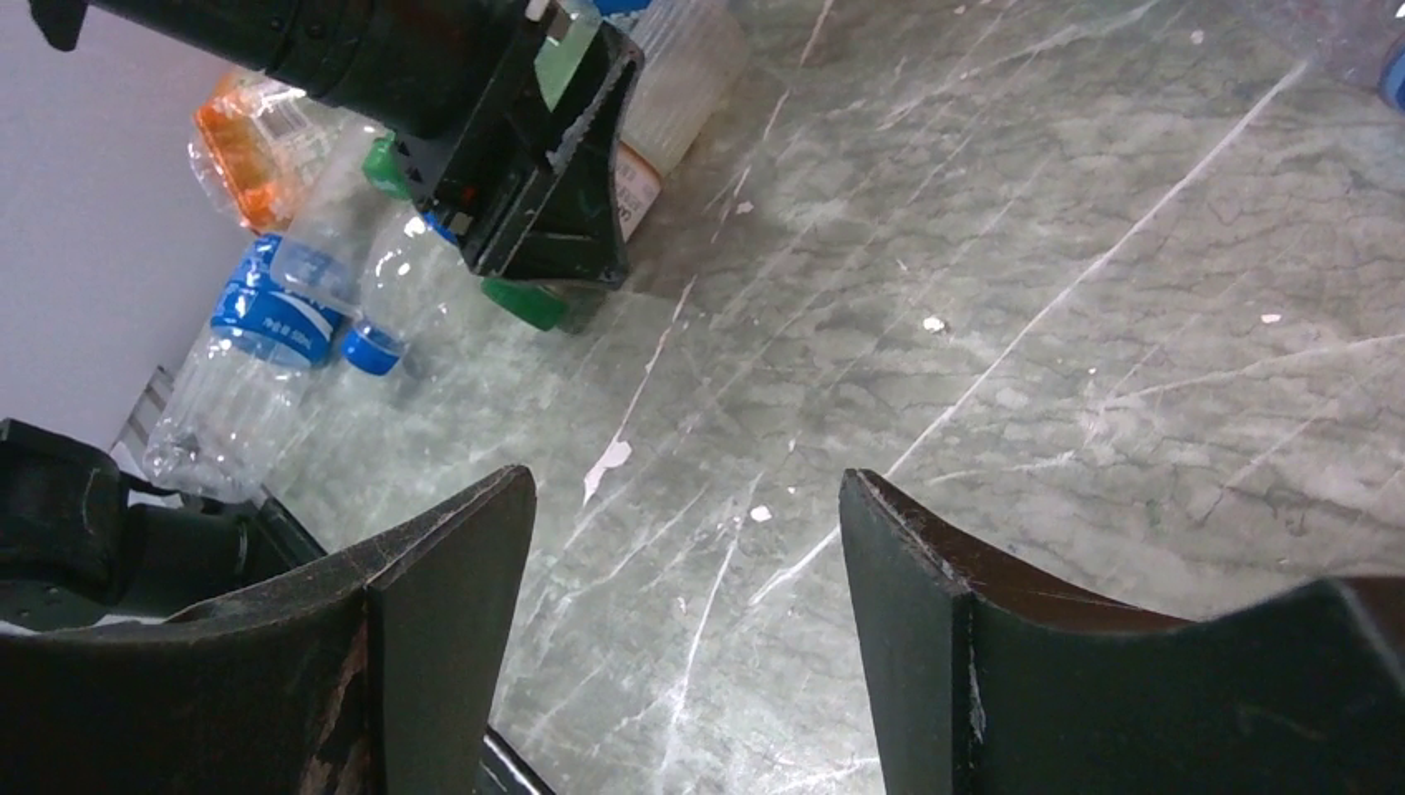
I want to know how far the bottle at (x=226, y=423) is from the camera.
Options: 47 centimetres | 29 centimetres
47 centimetres
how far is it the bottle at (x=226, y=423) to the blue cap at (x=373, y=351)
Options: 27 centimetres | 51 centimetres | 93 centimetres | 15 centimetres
15 centimetres
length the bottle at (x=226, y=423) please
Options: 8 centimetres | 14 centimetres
14 centimetres
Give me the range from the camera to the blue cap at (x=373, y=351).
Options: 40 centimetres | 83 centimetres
40 centimetres
